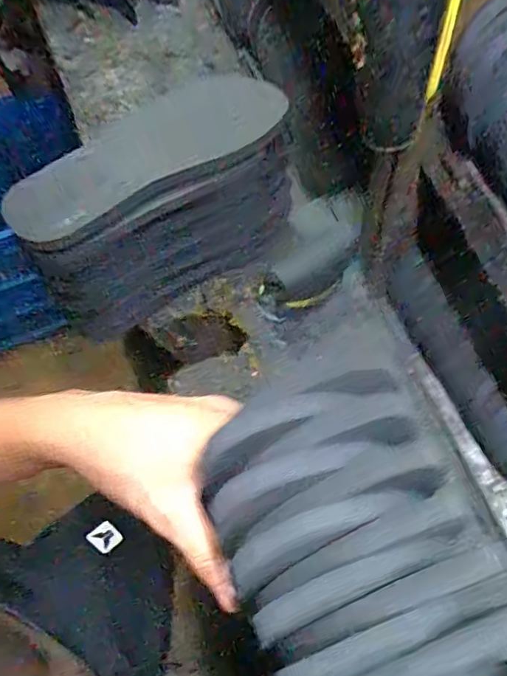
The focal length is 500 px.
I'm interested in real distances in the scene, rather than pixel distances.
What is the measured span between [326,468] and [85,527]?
0.275m

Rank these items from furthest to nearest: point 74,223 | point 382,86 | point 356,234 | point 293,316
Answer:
point 293,316 → point 356,234 → point 74,223 → point 382,86

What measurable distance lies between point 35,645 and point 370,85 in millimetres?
554

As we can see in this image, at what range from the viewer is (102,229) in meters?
0.470

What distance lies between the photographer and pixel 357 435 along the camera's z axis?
1.752ft

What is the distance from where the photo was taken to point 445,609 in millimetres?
418

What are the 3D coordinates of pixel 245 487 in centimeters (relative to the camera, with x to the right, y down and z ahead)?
(-0.9, 17.4, 56.0)

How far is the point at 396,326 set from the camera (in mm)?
531

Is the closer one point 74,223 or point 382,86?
point 382,86

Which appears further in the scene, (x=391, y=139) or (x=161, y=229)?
(x=161, y=229)

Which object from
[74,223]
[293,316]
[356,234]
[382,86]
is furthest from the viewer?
[293,316]

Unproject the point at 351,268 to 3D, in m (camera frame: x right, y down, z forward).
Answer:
(0.100, -0.064, 0.523)

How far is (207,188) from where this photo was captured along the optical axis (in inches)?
18.84

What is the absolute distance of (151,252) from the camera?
0.513m

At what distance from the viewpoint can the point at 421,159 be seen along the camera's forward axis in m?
0.434

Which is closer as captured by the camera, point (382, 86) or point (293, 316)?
point (382, 86)

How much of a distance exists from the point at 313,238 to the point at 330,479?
0.829 feet

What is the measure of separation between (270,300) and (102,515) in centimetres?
29.9

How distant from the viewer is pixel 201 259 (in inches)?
21.50

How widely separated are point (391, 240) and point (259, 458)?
0.272m

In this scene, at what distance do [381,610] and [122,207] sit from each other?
0.433 metres

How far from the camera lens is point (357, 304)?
1.781ft

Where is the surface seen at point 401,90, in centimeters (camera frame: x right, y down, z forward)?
(10.5, -16.4, 38.6)
